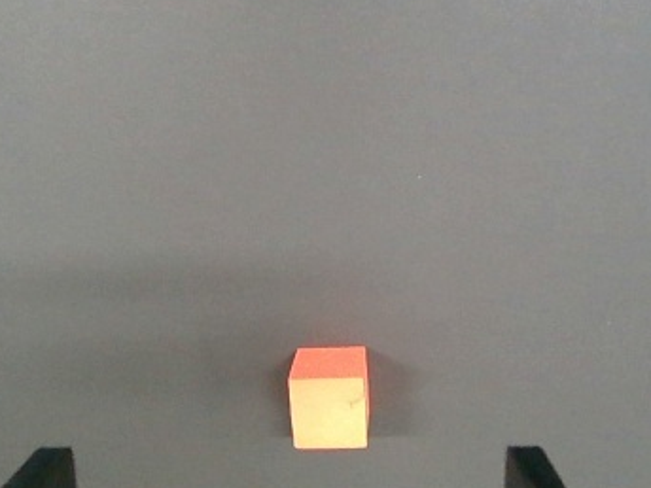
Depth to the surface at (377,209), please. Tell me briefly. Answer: Close to 61.0cm.
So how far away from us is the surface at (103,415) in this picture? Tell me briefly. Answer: 68.2cm from the camera.
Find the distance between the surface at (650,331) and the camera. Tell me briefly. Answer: Roughly 61.8cm from the viewpoint.
